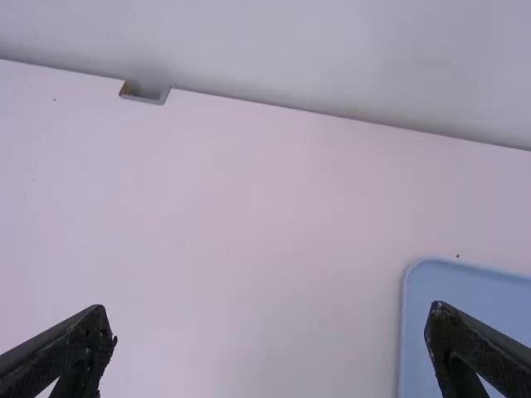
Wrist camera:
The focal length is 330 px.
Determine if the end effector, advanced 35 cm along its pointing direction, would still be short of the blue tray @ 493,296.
No.

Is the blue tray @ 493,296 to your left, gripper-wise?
No.

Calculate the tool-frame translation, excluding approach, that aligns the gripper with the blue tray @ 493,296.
Right: 23.2 cm, down: 15.9 cm.

